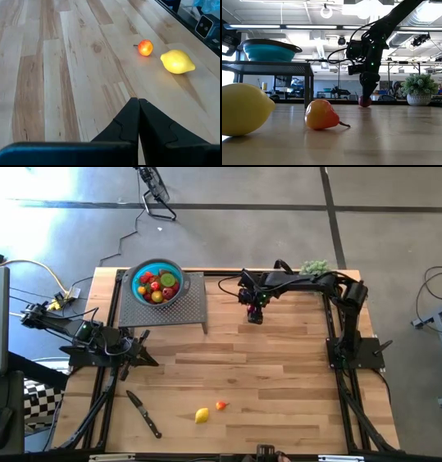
Query: The lemon at [177, 62] is less than 24 centimetres from camera, true?
A: No B: Yes
Result: A
Query: The lemon at [177, 62] from the small orange fruit at [145, 48], distance?
A: 16.4 centimetres B: 7.6 centimetres
Result: B
Query: Which is at a greater distance from the camera, the surface at [13, 64] or the surface at [172, 2]?
A: the surface at [172, 2] B: the surface at [13, 64]
Result: A
Query: Has the small orange fruit at [145, 48] got more than 46 centimetres of space between it and the camera?
A: Yes B: No
Result: B
Query: how much deeper in the frame is the surface at [127, 25] than the surface at [216, 46]
A: 7.0 centimetres B: 20.0 centimetres C: 4.1 centimetres D: 11.8 centimetres
Result: A
Query: In this image, is the surface at [122, 1] over 90 centimetres away from the camera?
A: Yes B: No
Result: B
